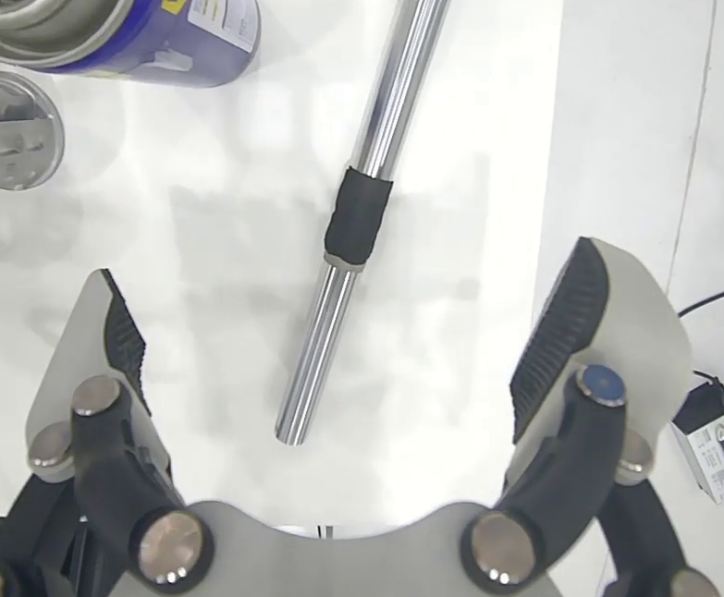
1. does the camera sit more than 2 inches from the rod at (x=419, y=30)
yes
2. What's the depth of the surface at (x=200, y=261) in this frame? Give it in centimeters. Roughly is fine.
It's roughly 19 centimeters from the lens.
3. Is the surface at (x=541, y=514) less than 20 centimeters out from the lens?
yes
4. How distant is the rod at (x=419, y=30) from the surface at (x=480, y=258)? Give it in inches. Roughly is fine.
Estimated: 4 inches.
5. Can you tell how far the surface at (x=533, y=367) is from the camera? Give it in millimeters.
About 97 millimeters from the camera.
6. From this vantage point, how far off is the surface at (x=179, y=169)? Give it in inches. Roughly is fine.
I'd estimate 7 inches.
